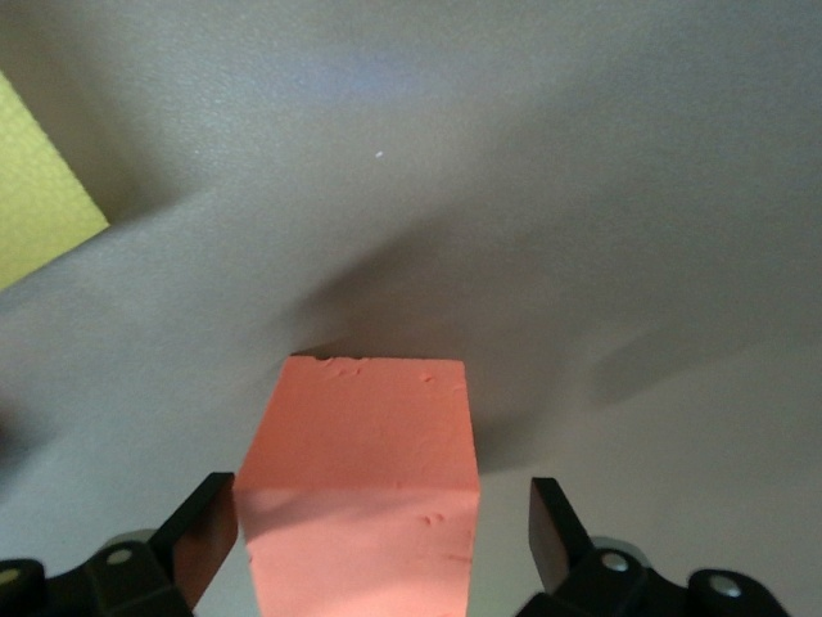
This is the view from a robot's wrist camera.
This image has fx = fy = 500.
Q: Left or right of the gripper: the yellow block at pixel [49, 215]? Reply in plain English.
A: In this image, the yellow block at pixel [49, 215] sits on the gripper's left.
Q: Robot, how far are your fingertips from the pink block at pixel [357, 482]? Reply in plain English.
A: Distance from the claw tips to the pink block at pixel [357, 482] is estimated at 4.6 cm.
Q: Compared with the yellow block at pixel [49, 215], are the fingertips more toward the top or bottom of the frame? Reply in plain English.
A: The fingertips are closer to the bottom edge than the yellow block at pixel [49, 215].
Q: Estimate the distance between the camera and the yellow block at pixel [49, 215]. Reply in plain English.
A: The yellow block at pixel [49, 215] lies at roughly 13.0 cm from the camera.
